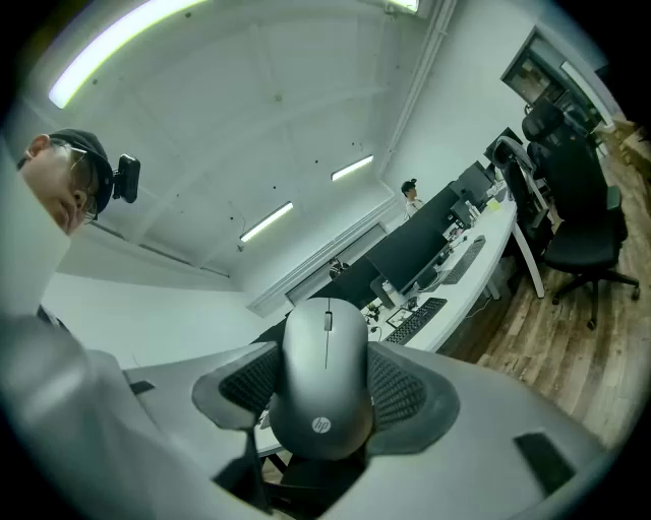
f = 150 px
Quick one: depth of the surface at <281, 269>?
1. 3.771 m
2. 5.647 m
1.
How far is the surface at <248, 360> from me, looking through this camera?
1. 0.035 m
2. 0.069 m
2.
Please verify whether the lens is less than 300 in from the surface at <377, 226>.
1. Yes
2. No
1.
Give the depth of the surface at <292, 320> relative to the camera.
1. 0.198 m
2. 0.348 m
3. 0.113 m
3.
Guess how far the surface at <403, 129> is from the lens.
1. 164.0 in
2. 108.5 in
2.
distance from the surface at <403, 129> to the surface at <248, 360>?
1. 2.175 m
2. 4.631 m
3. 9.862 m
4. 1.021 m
2.
